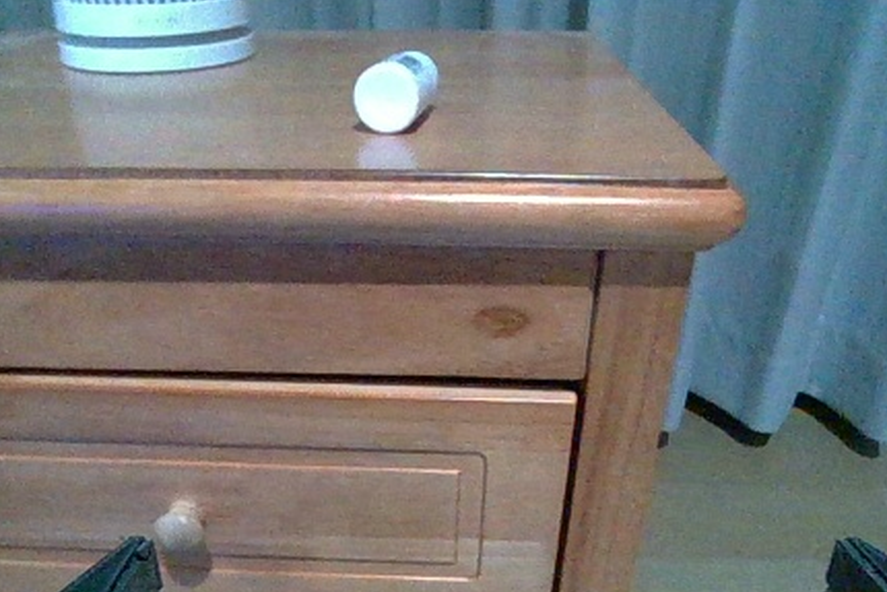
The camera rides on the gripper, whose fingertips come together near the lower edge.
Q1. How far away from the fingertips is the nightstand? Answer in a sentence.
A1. The nightstand is 30.3 centimeters away.

